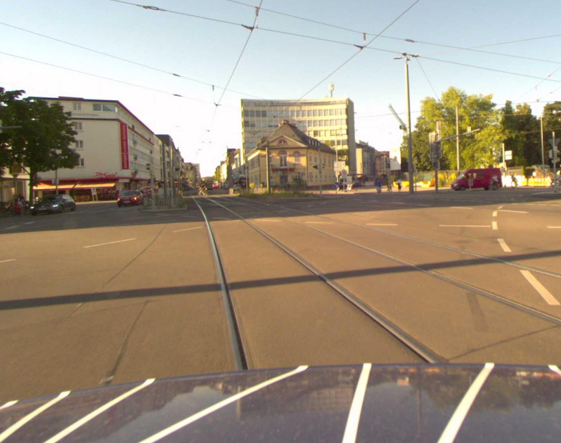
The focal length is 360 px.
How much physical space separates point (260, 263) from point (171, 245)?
13.6 feet

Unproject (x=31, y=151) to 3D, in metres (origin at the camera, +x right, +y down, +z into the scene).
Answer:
(-21.64, -6.68, 38.95)

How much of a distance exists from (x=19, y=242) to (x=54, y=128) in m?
29.3

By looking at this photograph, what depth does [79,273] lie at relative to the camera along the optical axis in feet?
27.9

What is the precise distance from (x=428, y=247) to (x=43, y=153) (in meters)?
39.3

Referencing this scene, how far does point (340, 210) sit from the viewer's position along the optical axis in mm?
18689

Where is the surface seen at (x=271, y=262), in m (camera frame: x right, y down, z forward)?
(-0.08, 0.85, 8.01)

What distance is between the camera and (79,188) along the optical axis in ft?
202

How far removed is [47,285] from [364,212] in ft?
40.9

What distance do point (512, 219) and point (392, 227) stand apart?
430 cm

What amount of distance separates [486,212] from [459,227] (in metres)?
4.40

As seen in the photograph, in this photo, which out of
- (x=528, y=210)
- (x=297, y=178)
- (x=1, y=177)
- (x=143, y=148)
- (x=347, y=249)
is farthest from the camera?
(x=143, y=148)

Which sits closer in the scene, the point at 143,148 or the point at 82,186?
the point at 82,186

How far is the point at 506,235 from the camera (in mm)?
8588

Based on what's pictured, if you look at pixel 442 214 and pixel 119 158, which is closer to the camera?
pixel 442 214

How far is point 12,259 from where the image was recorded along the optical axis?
35.2 ft

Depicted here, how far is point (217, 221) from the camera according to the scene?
57.1ft

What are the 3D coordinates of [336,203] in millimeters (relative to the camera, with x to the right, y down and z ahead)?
(3965, -1219, 24274)

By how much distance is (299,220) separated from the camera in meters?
15.7

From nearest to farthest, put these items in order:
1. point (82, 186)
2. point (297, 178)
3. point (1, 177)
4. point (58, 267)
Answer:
point (58, 267) < point (1, 177) < point (82, 186) < point (297, 178)

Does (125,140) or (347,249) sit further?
(125,140)

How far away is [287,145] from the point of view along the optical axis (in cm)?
7550

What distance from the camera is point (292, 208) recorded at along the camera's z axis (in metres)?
22.5
